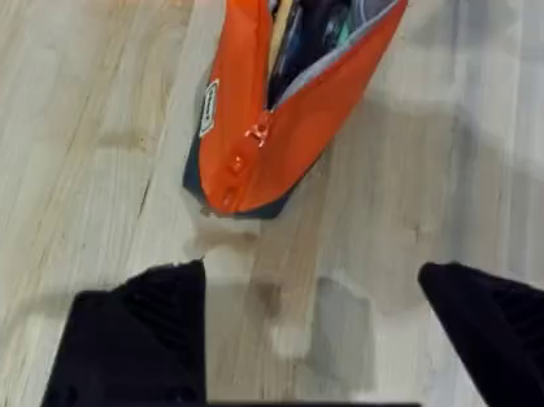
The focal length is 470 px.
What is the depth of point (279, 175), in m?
0.32
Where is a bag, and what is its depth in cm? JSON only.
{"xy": [260, 140], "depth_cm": 27.7}
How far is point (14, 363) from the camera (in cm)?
32.6
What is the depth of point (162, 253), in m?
0.35
